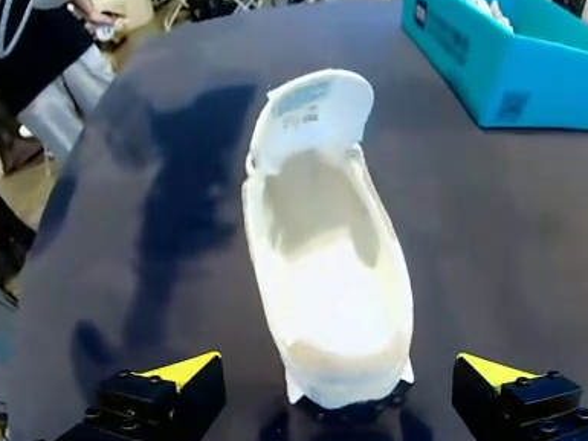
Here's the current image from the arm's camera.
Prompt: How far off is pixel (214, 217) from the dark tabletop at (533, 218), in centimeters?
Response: 33.6 centimeters

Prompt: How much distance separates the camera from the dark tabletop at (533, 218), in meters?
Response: 0.269 meters

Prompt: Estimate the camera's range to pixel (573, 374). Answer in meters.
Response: 0.175 meters

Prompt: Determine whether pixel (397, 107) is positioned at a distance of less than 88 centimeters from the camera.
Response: yep

